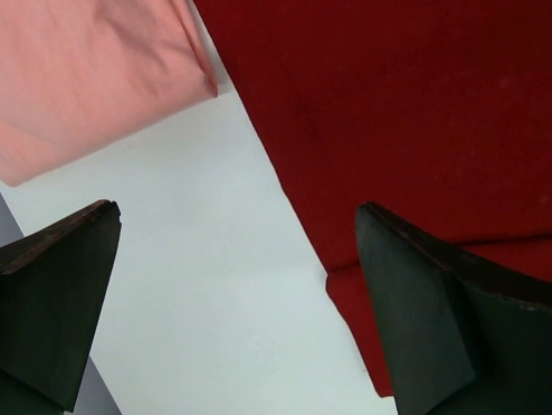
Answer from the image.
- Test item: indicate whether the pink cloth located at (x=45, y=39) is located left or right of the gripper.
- left
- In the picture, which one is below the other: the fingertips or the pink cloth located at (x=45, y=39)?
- the fingertips
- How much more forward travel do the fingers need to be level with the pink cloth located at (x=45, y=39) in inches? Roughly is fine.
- 5 in
